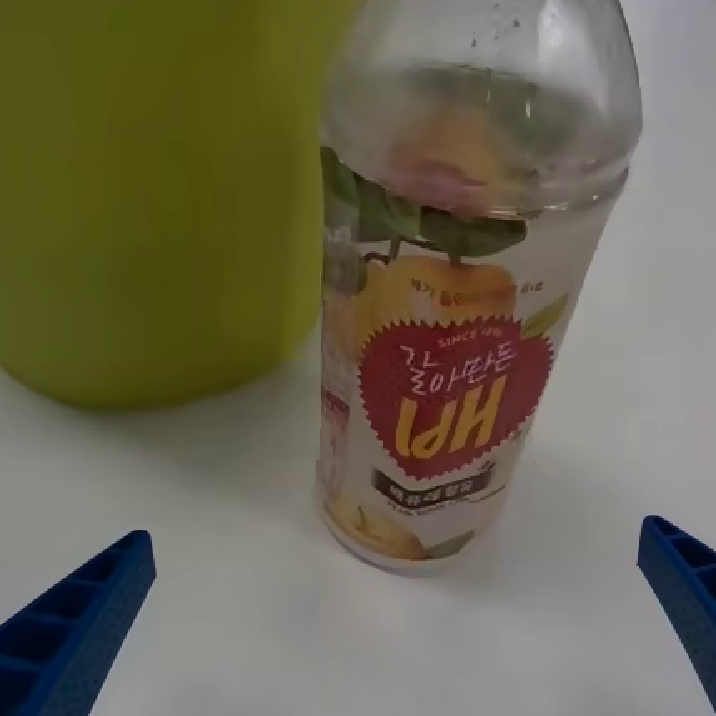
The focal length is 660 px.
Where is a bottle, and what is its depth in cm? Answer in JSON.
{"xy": [483, 117], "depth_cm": 11.2}
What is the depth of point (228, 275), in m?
0.223
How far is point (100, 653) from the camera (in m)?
0.111
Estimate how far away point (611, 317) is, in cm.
31.4
